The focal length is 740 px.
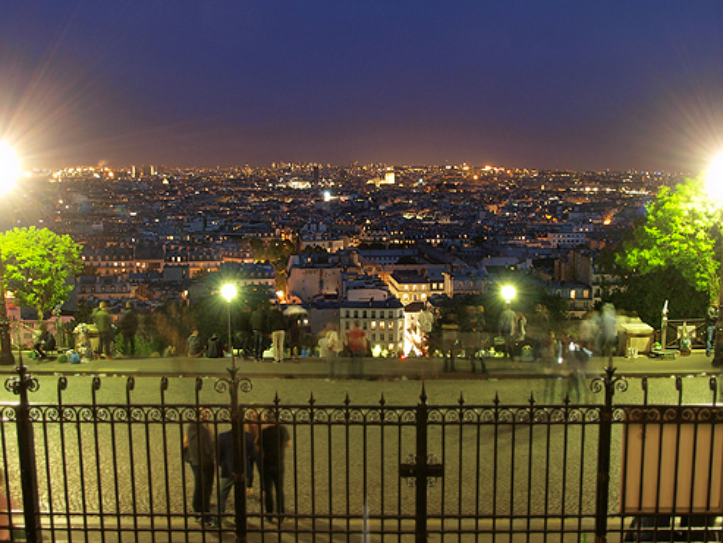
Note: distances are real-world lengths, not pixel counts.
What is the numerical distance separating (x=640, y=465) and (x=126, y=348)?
51.6 ft

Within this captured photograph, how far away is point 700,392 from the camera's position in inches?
484

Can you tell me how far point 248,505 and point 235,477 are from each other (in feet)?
6.31

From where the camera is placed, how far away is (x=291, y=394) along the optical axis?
12502mm

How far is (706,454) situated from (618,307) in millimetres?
25290

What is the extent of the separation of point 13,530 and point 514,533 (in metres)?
4.27

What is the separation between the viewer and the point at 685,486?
6076 mm

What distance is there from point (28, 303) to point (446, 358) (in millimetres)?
31178

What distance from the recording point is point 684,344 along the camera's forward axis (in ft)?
53.6

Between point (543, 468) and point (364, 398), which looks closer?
point (543, 468)

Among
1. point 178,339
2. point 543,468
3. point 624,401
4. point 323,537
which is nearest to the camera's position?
point 323,537

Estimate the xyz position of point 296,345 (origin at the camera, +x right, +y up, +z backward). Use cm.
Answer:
(-156, -180, -1788)

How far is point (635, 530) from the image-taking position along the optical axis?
575 centimetres

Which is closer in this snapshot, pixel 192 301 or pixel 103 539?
pixel 103 539

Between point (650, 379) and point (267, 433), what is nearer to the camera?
point (267, 433)

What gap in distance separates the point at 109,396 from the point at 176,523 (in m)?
5.62

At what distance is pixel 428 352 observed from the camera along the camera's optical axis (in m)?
19.1

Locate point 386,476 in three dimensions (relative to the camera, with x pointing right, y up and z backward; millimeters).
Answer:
(290, -2381, -8516)

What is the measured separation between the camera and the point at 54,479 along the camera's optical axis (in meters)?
8.32

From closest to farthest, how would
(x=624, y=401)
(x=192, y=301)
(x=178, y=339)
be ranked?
(x=624, y=401) < (x=178, y=339) < (x=192, y=301)

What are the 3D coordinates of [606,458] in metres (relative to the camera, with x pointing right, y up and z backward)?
(1.93, -1.48, -5.78)

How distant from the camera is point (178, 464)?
9066 mm

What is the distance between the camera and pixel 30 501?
6.01m
